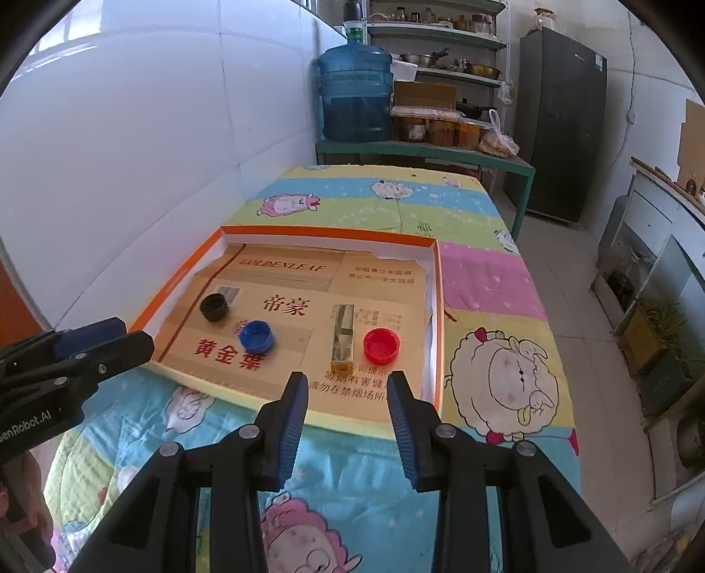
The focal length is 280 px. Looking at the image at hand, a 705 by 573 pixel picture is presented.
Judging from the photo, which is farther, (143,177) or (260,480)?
(143,177)

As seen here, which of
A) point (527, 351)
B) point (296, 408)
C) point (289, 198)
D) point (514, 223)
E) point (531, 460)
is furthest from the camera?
point (514, 223)

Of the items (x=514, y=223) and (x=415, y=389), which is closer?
(x=415, y=389)

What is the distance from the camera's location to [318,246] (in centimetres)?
35.4

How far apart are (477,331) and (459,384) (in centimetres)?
6.6

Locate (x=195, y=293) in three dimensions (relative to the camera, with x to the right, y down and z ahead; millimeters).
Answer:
(-189, 5, 292)

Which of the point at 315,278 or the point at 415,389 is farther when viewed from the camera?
the point at 315,278

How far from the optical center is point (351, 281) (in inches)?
11.97

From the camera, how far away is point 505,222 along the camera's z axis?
1.581 meters

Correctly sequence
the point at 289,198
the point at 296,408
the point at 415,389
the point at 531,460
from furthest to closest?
the point at 289,198 > the point at 415,389 > the point at 296,408 > the point at 531,460

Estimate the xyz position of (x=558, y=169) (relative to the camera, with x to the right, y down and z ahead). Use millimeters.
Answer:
(1456, -870, 1408)

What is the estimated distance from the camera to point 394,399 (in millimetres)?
100

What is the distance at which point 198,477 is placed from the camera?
57mm

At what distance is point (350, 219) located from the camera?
428 mm

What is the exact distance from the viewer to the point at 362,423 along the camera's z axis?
156 millimetres

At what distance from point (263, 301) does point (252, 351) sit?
0.224 ft

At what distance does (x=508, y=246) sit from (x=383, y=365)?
294 millimetres

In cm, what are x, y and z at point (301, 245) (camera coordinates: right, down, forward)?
(-6.7, -5.5, 35.8)

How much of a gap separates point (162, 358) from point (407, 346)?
246 mm

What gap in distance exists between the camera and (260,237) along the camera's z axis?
364 millimetres

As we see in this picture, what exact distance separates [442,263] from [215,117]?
1.509 ft

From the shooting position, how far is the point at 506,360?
22.0 centimetres

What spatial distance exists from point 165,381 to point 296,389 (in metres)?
0.194
